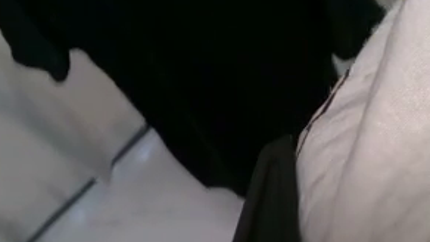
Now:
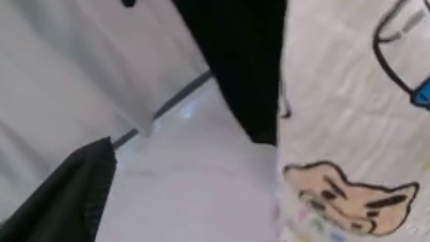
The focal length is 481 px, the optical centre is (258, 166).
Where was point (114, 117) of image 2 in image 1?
[72, 171]
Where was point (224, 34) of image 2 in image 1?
[160, 97]
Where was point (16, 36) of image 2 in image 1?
out of view
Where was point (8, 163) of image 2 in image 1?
out of view
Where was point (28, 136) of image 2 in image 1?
out of view
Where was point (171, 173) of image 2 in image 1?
[136, 220]
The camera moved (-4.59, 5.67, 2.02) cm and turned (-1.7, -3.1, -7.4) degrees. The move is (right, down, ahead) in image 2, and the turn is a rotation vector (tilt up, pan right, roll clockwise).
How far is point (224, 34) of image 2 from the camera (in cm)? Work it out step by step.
In image 1: (160, 97)
Lens distortion: small
Corrected for the turn = (160, 97) rotated by (1.7, 3.1, 7.4) degrees = (197, 73)
Shift in y = 73 - 34 = 39 px
Pixels from centre = 73 - 166 = -93 px
Depth = (focal length × move down - pixels from centre × move ahead) / shift = (481 × 5.67 - (-93) × 2.02) / 39 = (2727.27 - (-187.86)) / 39 = 2915.13 / 39 = 74.7 cm
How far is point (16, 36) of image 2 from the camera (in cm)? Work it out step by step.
In image 1: out of view, so can't triangulate
Depth ≈ 125.7 cm
